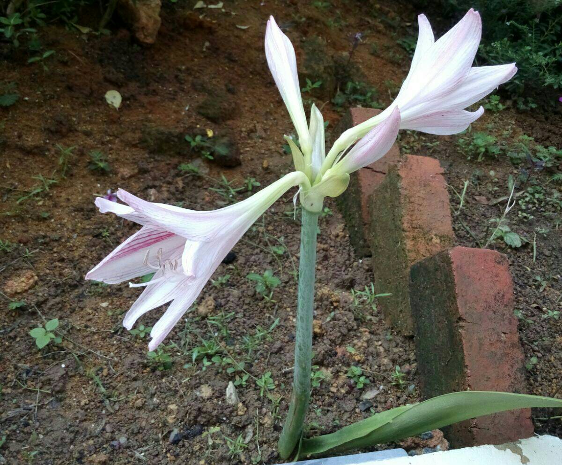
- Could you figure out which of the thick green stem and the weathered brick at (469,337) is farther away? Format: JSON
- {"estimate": "weathered brick"}
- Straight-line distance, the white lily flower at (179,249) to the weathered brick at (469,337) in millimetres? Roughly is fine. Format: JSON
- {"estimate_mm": 316}
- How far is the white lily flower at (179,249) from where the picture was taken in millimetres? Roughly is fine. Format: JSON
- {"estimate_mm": 526}
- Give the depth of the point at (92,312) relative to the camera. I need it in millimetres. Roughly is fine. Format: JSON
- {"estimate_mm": 813}
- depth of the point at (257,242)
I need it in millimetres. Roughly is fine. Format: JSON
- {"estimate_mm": 917}
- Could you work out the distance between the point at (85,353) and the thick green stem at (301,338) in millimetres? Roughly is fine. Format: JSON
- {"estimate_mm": 300}
